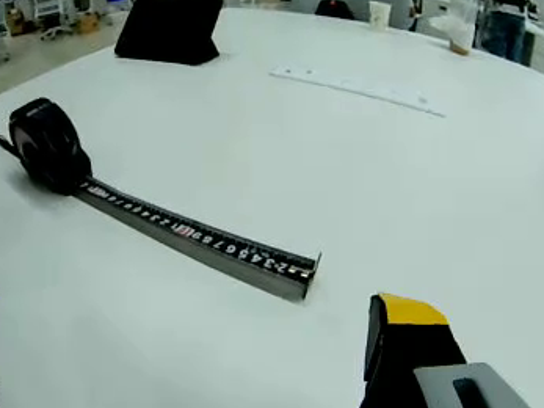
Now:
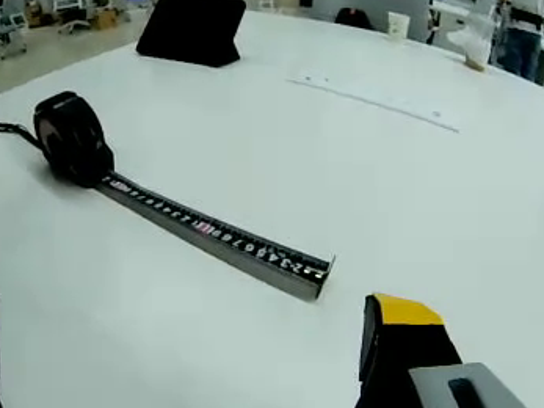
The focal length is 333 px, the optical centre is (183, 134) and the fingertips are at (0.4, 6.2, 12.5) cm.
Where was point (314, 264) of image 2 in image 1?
[299, 263]
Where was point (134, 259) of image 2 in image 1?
[115, 263]
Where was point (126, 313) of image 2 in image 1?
[111, 313]
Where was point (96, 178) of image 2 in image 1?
[73, 184]
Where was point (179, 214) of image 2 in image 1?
[158, 217]
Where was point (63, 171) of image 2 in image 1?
[40, 179]
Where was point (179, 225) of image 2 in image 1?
[158, 228]
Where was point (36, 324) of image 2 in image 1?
[25, 326]
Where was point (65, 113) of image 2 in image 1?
[38, 120]
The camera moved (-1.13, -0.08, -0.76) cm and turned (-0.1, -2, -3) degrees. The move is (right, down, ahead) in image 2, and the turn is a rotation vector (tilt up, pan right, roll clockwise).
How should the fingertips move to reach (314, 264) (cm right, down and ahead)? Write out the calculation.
Same point in image 1: (299, 263)
Lens distortion: too large to triangulate
Depth ~ 20.6 cm
Right of the camera ~ 9.1 cm
Down from the camera ~ 9.0 cm
From the fingertips = (right, down, depth) - fingertips = (9.1, 9.0, 20.6) - (0.4, 6.2, 12.5) = (8.7, 2.8, 8.1) cm
Is that point where the fingertips would close? no
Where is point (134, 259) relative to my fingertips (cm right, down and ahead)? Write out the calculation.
Same point in image 1: (115, 263)
Lens distortion: too large to triangulate
Depth ~ 24.1 cm
Right of the camera ~ -3.8 cm
Down from the camera ~ 9.6 cm
From the fingertips = (right, down, depth) - fingertips = (-3.8, 9.6, 24.1) - (0.4, 6.2, 12.5) = (-4.2, 3.4, 11.6) cm
Is that point where the fingertips would close? no
